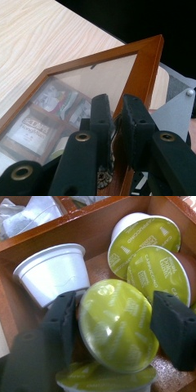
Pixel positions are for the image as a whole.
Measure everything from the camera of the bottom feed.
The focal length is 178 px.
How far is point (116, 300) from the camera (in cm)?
8.8
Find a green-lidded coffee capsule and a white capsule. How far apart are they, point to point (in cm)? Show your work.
Green-lidded coffee capsule: pixel (115, 324), depth ≈ 8.3 cm
White capsule: pixel (53, 274), depth ≈ 10.6 cm
Gap across the image ≈ 4.4 cm
Depth gap = 10.6 - 8.3 = 2.3 cm
Straight-line distance = √(gap across the image² + depth gap²) = √(4.4² + 2.3²) = 5.0 cm
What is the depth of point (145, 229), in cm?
11.6
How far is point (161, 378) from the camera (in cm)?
11.9
